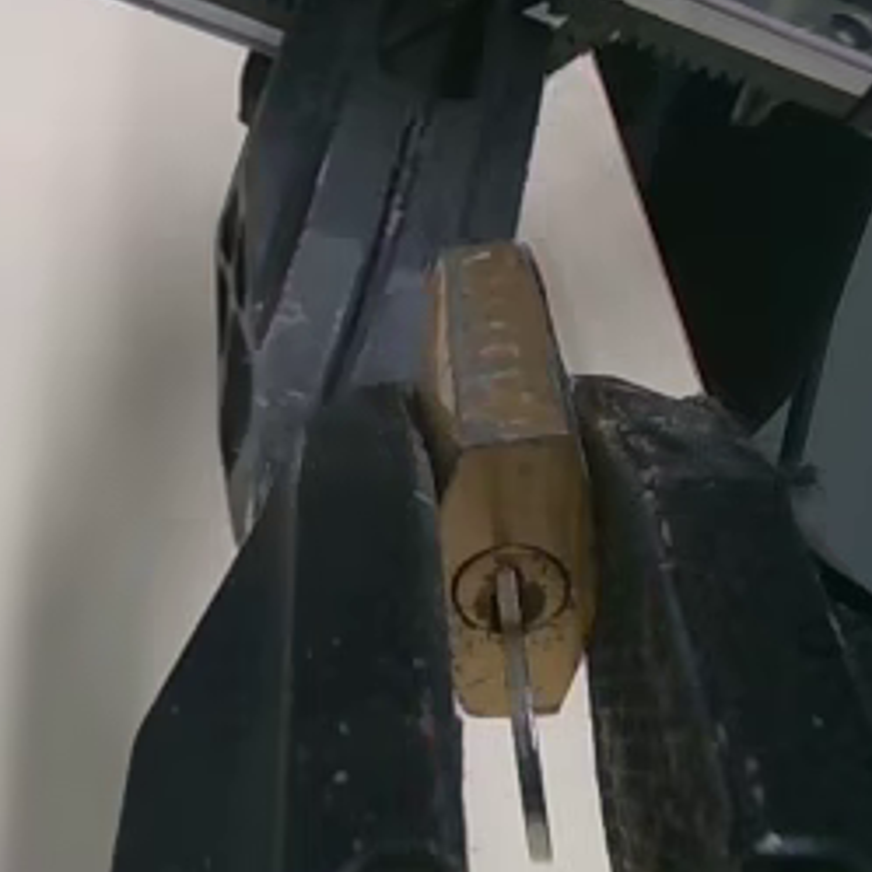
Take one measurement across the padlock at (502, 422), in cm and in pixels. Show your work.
Actual size ≈ 3.6 cm
Edge pixels: (483, 247), (536, 714)
Apparent size = √((536 - 483)² + (714 - 247)²) = 470 px
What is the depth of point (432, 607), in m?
0.071
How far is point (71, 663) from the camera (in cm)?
26.4
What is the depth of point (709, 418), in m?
0.091
